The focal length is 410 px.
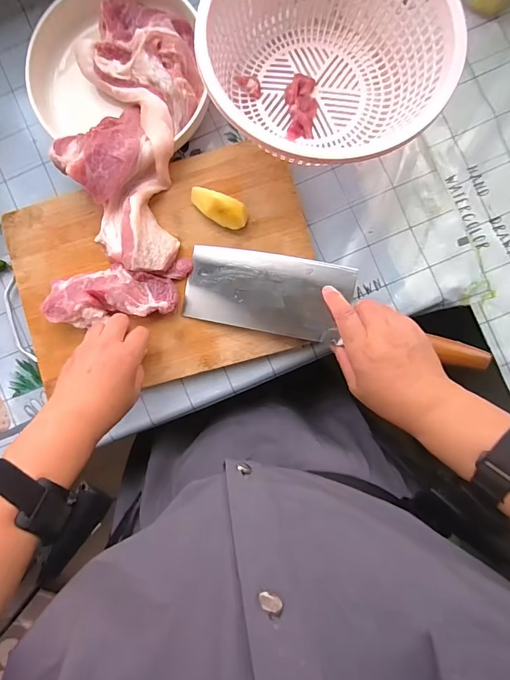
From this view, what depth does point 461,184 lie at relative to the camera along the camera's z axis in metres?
0.458

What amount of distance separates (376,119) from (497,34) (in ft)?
0.543

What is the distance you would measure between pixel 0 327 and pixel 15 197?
0.157 metres

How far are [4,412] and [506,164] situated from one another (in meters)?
0.646

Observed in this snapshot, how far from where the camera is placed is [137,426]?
484 millimetres

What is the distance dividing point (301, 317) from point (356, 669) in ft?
1.000

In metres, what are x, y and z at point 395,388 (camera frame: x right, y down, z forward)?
(0.118, 0.039, 0.365)

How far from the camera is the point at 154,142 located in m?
0.397

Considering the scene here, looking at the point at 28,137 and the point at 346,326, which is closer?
the point at 346,326

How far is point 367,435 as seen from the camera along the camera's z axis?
48.1 centimetres

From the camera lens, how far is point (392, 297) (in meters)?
0.468

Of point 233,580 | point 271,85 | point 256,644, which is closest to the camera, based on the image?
point 256,644

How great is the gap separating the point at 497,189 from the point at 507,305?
0.419 ft

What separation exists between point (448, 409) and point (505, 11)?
0.447 m

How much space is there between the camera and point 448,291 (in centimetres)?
46.7

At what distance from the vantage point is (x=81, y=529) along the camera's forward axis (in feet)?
1.141

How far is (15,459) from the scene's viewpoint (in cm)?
32.1

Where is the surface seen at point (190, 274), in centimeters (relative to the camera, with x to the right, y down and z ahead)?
(-7.4, -7.5, 44.5)

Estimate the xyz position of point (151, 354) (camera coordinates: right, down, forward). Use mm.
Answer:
(-119, 15, 450)

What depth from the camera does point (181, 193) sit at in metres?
0.437

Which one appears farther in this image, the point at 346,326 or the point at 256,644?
the point at 346,326

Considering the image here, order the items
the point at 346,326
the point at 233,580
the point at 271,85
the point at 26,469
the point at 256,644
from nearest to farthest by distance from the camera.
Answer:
the point at 256,644 → the point at 233,580 → the point at 26,469 → the point at 346,326 → the point at 271,85

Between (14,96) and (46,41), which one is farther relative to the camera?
(14,96)
